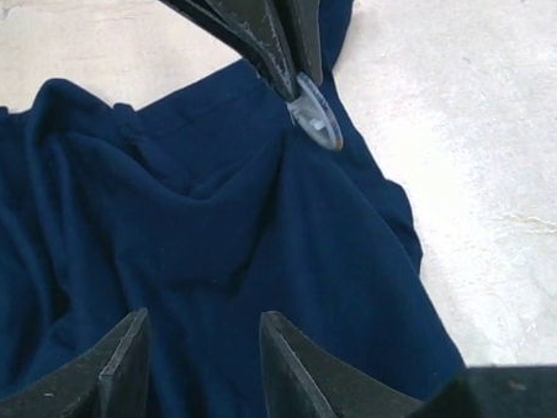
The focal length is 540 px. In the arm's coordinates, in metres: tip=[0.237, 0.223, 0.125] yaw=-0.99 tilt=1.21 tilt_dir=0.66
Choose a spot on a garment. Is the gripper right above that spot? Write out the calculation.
Garment: pixel (74, 211)
Spot straight below the gripper: (257, 372)
Offset right in the picture ≈ -0.090 m
Offset up in the picture ≈ 0.082 m
Picture right, in the arm's axes = (cos(yaw), sin(yaw)) = (cos(-0.99), sin(-0.99)) = (0.549, -0.836)
Picture up, in the arm's axes = (-sin(yaw), cos(yaw)) = (0.836, 0.549)
Move = offset right × picture right + offset up × picture up = -0.090 × (0.549, -0.836) + 0.082 × (0.836, 0.549) = (0.019, 0.120) m
Goal = tip + move = (0.237, 0.223) + (0.019, 0.120) = (0.256, 0.343) m
Length of the move = √(0.019² + 0.120²) = 0.121 m
Lined up (within 0.02 m)? 0.121 ≥ 0.02, so no
